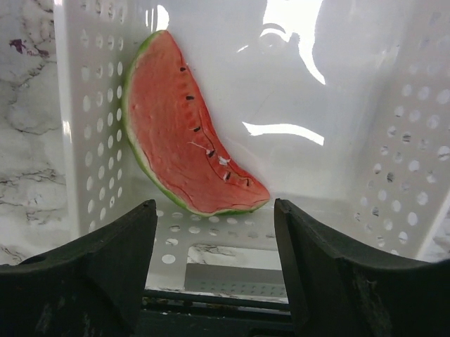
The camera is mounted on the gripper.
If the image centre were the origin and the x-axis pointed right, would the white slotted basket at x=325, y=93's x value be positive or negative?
Positive.

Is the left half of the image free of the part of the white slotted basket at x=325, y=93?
Yes.

